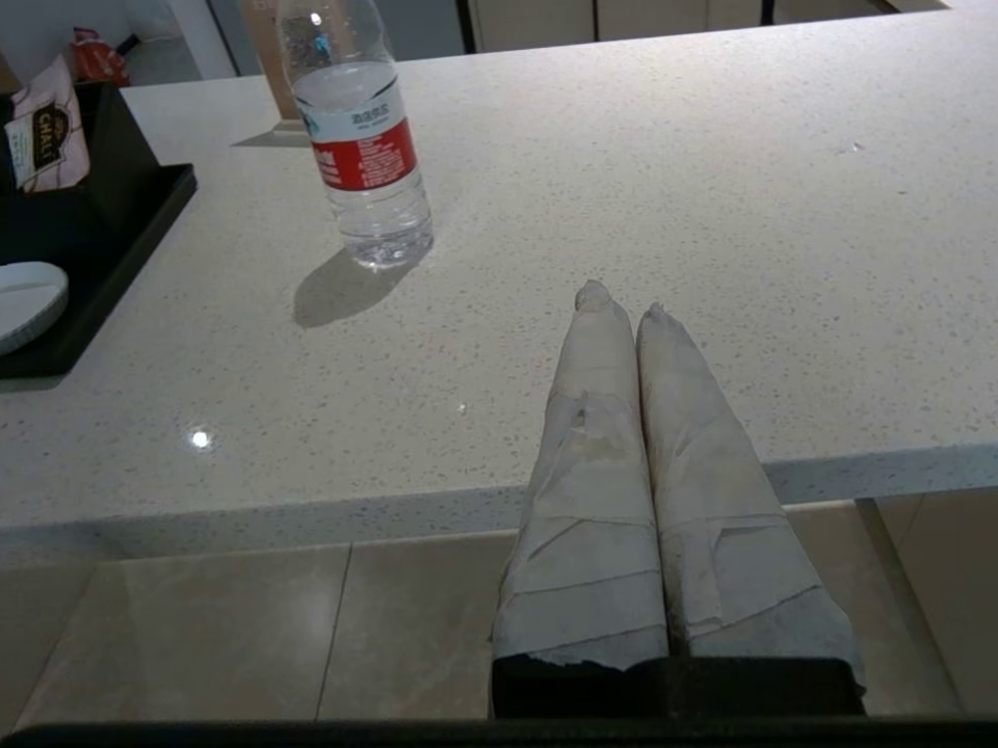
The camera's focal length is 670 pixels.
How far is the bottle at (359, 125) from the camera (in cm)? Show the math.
Actual size ≈ 6.0 cm
Opposite edges: (310, 141), (405, 112)
Size in pixels = sqrt((405 - 310)^2 + (141 - 112)^2) = 99 px
Depth = focal length * actual size / size in pixels = 670 * 6.0 / 99 = 40.6 cm
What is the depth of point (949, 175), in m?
0.50
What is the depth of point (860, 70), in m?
0.64
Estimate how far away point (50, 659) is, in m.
1.18
